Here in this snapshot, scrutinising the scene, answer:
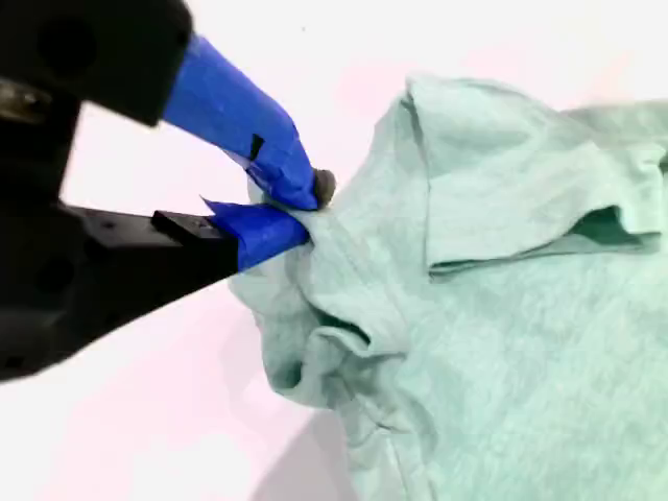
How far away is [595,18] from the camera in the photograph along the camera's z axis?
0.141 meters
